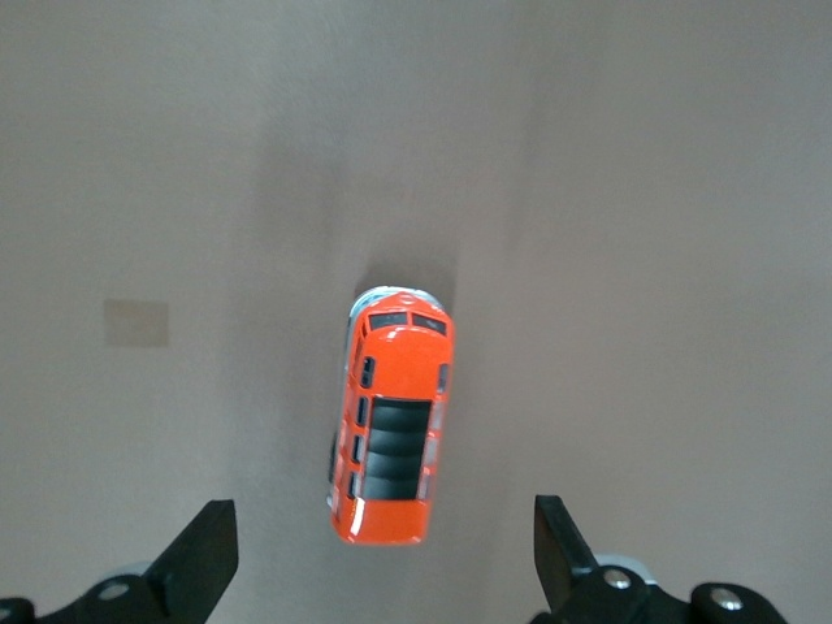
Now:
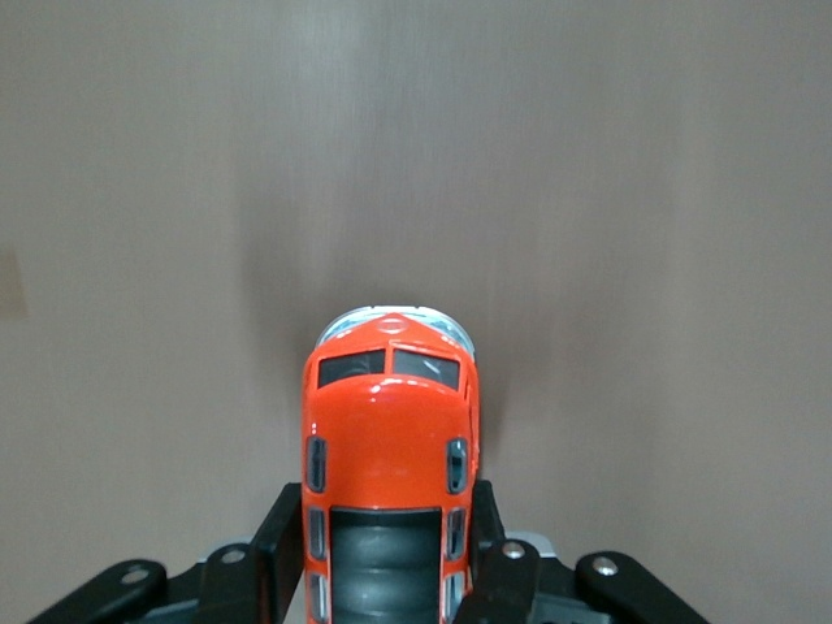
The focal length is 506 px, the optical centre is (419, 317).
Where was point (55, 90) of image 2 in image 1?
[216, 216]
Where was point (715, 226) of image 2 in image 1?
[592, 343]
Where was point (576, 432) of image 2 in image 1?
[502, 451]
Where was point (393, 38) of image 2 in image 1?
[433, 216]
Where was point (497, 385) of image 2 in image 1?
[461, 421]
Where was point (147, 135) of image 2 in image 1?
[272, 251]
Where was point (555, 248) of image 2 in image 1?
[505, 347]
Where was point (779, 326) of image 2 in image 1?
[617, 400]
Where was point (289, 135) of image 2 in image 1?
[362, 264]
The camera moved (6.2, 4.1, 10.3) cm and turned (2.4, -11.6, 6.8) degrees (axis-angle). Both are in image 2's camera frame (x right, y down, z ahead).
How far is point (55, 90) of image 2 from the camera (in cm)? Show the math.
Match in image 1: (216, 216)
Lens distortion: small
Corrected for the turn = (216, 216) rotated by (-2.4, 11.6, -6.8) degrees = (320, 260)
Parallax in x = 320 - 55 = 265 px
Pixels from centre = 320 - 419 = -99 px
Depth = (focal length * move right - pixels from centre * move ahead) / parallax = (506 * 6.2 - (-99) * 10.3) / 265 = (3137.2 - (-1019.7)) / 265 = 4156.9 / 265 = 15.7 cm
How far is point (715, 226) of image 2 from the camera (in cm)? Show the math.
Match in image 1: (592, 343)
Lens distortion: small
Corrected for the turn = (592, 343) rotated by (-2.4, 11.6, -6.8) degrees = (721, 339)
Parallax in y = 339 - 226 = 113 px
Pixels from centre = 339 - 317 = 22 px
Depth = (focal length * move down - pixels from centre * move ahead) / parallax = (506 * 4.1 - 22 * 10.3) / 113 = (2074.6 - 226.6) / 113 = 1848 / 113 = 16.4 cm
